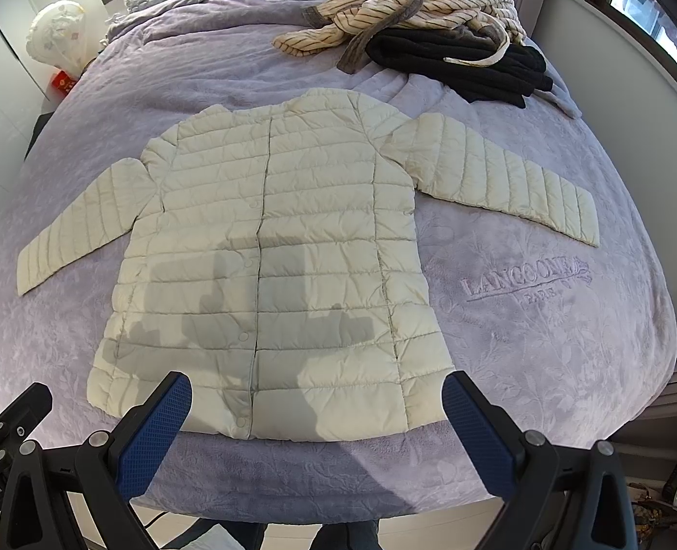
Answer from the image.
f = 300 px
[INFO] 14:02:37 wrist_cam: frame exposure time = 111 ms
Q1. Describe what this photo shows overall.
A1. A quilted cream jacket lies spread out flat on a bed with a soft purple-grey cover, its sleeves stretched to either side. More fabric items, including a striped one and a black one, are heaped at the far side of the bed. Two black gripper jaws with blue pads reach in from the bottom of the view.

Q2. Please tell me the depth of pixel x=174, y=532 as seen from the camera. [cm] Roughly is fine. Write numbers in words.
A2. sixty-seven centimetres

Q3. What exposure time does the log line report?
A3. The log line reports an exposure time of 111 ms.

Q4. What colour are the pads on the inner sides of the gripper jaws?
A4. Dark blue

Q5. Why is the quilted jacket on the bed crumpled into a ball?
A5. It isn't crumpled into a ball; it is laid out flat with its sleeves spread.

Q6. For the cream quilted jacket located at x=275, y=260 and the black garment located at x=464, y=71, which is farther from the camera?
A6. the black garment

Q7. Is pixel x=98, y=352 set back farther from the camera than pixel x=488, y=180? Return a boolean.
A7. false

